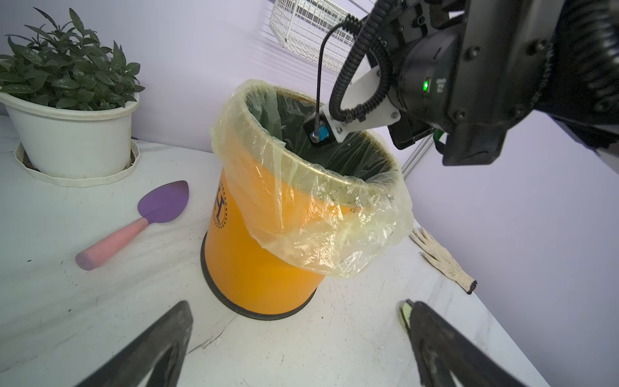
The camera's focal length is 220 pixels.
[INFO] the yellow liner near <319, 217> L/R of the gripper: right
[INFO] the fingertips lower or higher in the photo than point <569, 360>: higher
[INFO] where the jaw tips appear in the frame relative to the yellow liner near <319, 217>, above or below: below
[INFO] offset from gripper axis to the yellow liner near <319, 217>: right by 0.5 inches, down by 0.9 inches
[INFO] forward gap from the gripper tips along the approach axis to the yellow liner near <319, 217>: 4.2 inches
